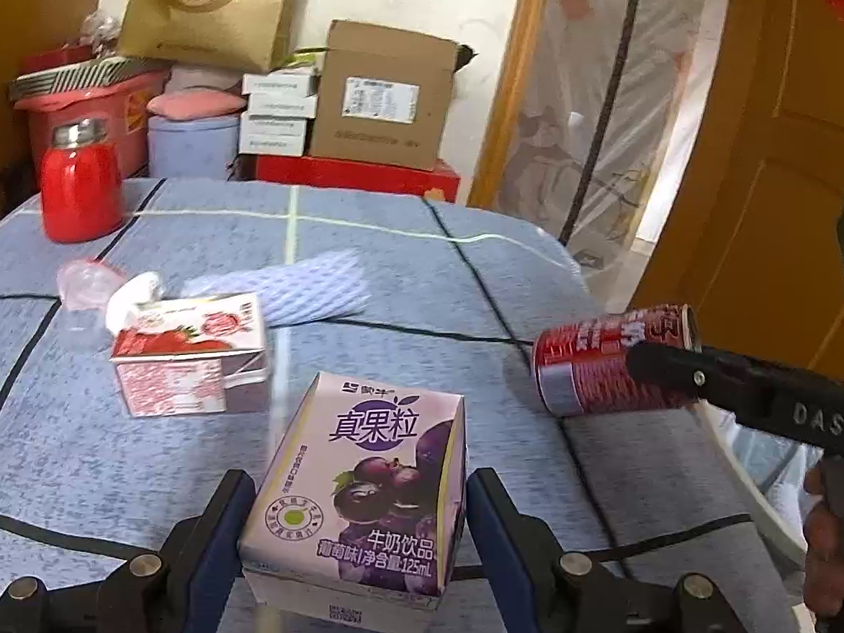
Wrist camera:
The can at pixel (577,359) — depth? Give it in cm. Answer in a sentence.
The can at pixel (577,359) lies at roughly 20.2 centimeters from the camera.

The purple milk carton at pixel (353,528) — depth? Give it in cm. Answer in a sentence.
The purple milk carton at pixel (353,528) lies at roughly 10.2 centimeters from the camera.

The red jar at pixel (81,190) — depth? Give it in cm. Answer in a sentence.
The red jar at pixel (81,190) lies at roughly 30.0 centimeters from the camera.

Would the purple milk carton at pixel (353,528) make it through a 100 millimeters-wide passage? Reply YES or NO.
YES

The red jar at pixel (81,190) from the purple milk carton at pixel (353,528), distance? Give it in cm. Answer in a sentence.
Taking depth into account, the red jar at pixel (81,190) and the purple milk carton at pixel (353,528) are 35.9 centimeters apart.

